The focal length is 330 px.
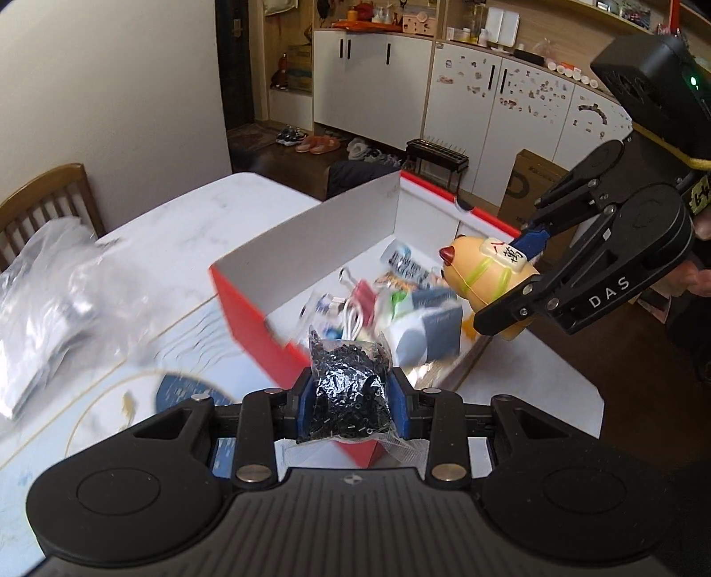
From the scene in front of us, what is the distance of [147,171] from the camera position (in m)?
0.981

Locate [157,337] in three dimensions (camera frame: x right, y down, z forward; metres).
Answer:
(-0.229, 0.049, 0.343)

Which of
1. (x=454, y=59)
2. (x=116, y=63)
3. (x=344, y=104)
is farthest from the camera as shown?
(x=344, y=104)

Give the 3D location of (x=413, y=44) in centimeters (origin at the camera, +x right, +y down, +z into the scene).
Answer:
(35.8, -146.5, 150.8)

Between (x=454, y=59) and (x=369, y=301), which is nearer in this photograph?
(x=369, y=301)

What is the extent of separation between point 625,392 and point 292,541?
1.633 metres

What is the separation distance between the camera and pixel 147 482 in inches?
1.92

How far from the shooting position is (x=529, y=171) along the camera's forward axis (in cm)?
139.0

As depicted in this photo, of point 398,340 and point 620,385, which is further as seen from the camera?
point 620,385

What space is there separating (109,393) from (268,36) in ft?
9.932

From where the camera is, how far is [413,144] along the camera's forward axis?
1785mm

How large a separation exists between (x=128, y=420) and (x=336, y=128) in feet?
8.096

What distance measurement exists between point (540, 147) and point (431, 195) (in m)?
1.483

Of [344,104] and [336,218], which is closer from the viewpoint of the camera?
[336,218]

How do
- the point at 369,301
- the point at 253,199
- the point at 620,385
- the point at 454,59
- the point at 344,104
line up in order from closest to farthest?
1. the point at 369,301
2. the point at 253,199
3. the point at 620,385
4. the point at 454,59
5. the point at 344,104

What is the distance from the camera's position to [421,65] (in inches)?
61.89

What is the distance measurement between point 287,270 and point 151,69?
1.032 m

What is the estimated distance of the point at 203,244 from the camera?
45.8 cm

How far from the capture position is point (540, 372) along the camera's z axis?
33.4 cm

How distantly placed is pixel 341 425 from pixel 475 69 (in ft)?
6.229

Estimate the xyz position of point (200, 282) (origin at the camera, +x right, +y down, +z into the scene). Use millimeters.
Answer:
(-199, -18, 406)

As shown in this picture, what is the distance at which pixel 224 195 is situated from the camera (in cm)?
55.2

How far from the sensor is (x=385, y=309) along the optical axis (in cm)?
30.4
